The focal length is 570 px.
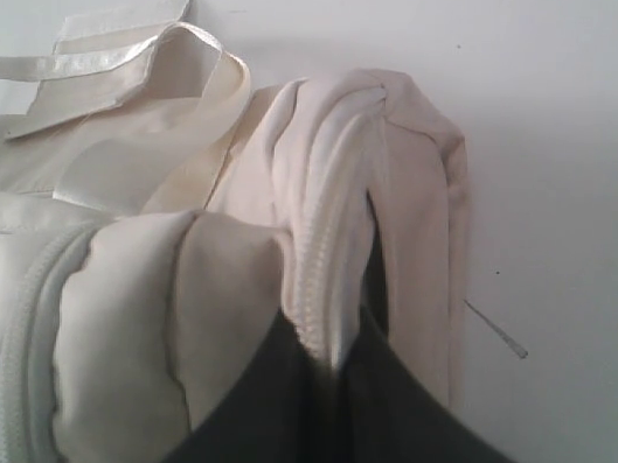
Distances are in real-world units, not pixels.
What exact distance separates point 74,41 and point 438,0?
0.274 meters

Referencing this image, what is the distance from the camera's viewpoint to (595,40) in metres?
0.310

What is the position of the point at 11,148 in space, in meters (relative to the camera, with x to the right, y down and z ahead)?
(-0.201, -0.056, 0.391)

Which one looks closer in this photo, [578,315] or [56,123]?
[578,315]

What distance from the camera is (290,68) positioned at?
0.375 metres

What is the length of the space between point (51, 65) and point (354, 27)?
0.230 m

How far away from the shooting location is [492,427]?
265 millimetres

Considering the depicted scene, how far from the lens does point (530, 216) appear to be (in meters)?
0.291

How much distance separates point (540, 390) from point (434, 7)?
9.04 inches

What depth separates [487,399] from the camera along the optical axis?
270 mm

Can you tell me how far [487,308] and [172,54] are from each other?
0.882ft

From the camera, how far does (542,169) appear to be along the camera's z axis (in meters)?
0.297

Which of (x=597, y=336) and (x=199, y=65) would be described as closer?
(x=597, y=336)

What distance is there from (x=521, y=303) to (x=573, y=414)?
0.171ft

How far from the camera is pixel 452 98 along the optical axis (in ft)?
1.076

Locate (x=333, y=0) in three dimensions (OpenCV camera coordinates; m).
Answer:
(0.016, -0.155, 0.382)

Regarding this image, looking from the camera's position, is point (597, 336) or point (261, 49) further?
point (261, 49)

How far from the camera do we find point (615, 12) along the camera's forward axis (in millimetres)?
311

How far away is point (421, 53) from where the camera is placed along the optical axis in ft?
1.133

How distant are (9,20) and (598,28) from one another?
1.467ft

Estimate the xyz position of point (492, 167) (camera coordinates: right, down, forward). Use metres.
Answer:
(0.098, -0.034, 0.306)
